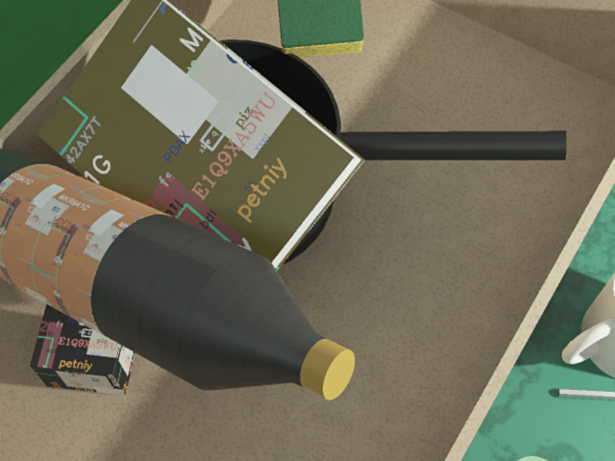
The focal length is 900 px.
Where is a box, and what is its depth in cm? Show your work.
Location: (79, 356)
Endpoints: (37, 342), (130, 367)
Apparent span = √((130 - 37)² + (367 - 342)²) = 96 px
True span ≈ 7.3 cm
Distance from the camera = focal length × true span / apparent span = 900 × 7.3 / 96 = 68.4 cm
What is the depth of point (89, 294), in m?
0.550
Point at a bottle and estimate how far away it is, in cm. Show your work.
Location: (158, 284)
Endpoints: (136, 353), (191, 226)
Apparent span = √((191 - 136)² + (353 - 226)²) = 138 px
True span ≈ 8.5 cm
Distance from the camera = focal length × true span / apparent span = 900 × 8.5 / 138 = 55.4 cm
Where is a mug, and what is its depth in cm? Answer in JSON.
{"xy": [605, 328], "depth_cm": 64.1}
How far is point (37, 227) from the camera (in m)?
0.579
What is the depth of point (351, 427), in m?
0.681
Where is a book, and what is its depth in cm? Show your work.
Location: (198, 133)
Endpoints: (90, 59), (308, 231)
Apparent span = √((308 - 90)² + (231 - 59)²) = 278 px
True span ≈ 19.5 cm
Distance from the camera = focal length × true span / apparent span = 900 × 19.5 / 278 = 63.1 cm
